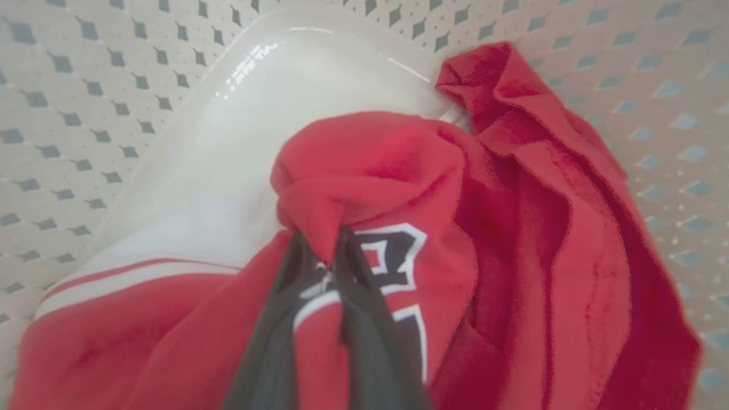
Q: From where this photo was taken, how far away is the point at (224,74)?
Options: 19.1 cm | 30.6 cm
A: 19.1 cm
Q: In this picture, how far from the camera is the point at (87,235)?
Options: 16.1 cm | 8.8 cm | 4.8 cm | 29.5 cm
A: 16.1 cm
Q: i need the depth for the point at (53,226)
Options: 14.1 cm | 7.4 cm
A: 14.1 cm
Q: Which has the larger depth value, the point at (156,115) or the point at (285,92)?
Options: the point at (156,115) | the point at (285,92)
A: the point at (285,92)
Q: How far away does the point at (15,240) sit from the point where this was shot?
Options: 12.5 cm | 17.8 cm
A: 12.5 cm
